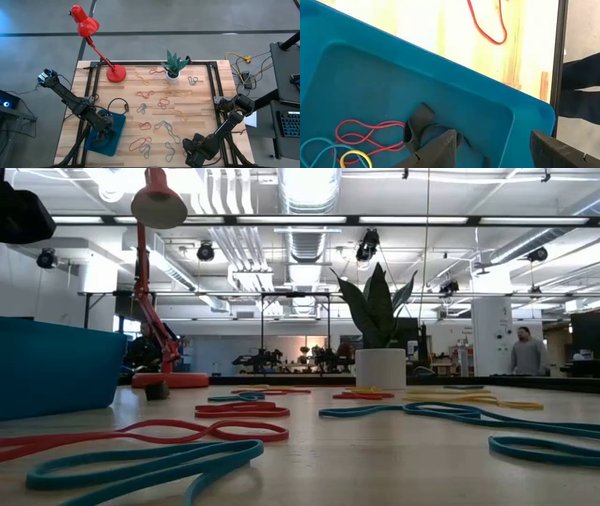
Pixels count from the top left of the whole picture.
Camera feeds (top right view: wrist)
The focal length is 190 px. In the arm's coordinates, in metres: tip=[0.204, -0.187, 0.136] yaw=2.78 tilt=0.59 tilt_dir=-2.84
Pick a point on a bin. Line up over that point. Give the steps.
Bin: at (481, 109)
Going straight down, the gripper lands at: (435, 121)
Error right in the picture ≈ 0.062 m
Error up in the picture ≈ 0.013 m
Picture right, in the arm's axes = (cos(yaw), sin(yaw)) = (cos(2.78), sin(2.78)) = (-0.935, 0.354)
Picture up, in the arm's axes = (-sin(yaw), cos(yaw)) = (-0.354, -0.935)
Move = error right · picture right + error up · picture up = 0.062 · (-0.935, 0.354) + 0.013 · (-0.354, -0.935) = (-0.063, 0.010) m
New position = tip + move = (0.204, -0.187) + (-0.063, 0.010) = (0.141, -0.177) m
Length of the move = √((-0.063)² + 0.010²) = 0.064 m
Already lined up (within 0.02 m)? 0.064 ≥ 0.02, so no
